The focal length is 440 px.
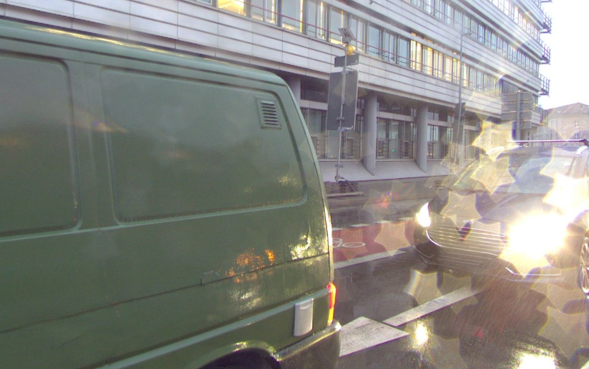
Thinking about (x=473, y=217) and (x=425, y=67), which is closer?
(x=473, y=217)

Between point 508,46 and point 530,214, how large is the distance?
35.9m

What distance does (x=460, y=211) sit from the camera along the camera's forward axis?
18.0 feet

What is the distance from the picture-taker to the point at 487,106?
32.5 meters

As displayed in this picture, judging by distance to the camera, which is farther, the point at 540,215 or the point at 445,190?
the point at 445,190

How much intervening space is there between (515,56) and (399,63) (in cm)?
2153

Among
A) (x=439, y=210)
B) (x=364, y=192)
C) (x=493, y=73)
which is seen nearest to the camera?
(x=439, y=210)

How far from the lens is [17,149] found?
3.57ft

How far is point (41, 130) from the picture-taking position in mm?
1253

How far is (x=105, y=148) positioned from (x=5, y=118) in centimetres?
33

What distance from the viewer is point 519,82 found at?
38.8m

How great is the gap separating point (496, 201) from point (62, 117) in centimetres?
515

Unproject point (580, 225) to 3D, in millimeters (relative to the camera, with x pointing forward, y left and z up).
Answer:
(5053, -3016, -400)

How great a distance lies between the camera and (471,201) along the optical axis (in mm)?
5562

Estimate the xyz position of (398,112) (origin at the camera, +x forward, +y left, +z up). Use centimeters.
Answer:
(2466, -565, 384)

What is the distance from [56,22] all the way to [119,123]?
1.29 ft

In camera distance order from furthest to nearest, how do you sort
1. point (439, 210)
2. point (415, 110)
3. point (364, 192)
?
1. point (415, 110)
2. point (364, 192)
3. point (439, 210)

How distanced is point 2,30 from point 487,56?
35266mm

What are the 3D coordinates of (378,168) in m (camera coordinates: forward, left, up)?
(22.52, -4.16, 0.79)

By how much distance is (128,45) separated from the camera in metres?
1.47

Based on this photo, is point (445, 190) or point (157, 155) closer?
point (157, 155)

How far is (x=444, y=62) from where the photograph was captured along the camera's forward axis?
26788 millimetres

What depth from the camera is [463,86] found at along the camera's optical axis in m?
28.0
